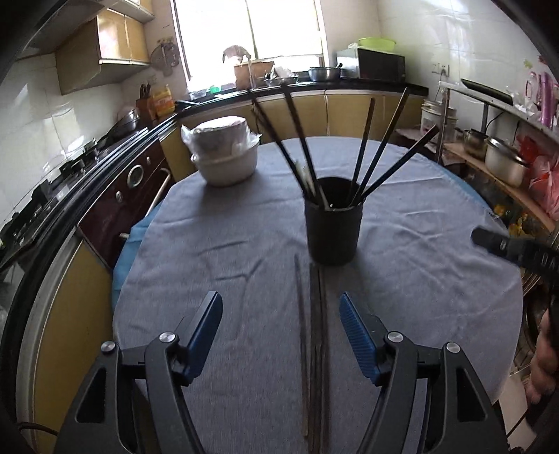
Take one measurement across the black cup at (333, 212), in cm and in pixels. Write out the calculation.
Real size ≈ 12.4 cm
Edge pixels: (333, 176), (333, 265)
Size in pixels = 265 - 176 = 89 px
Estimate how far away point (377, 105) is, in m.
1.089
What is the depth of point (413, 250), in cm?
29.6
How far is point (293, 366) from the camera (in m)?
0.209
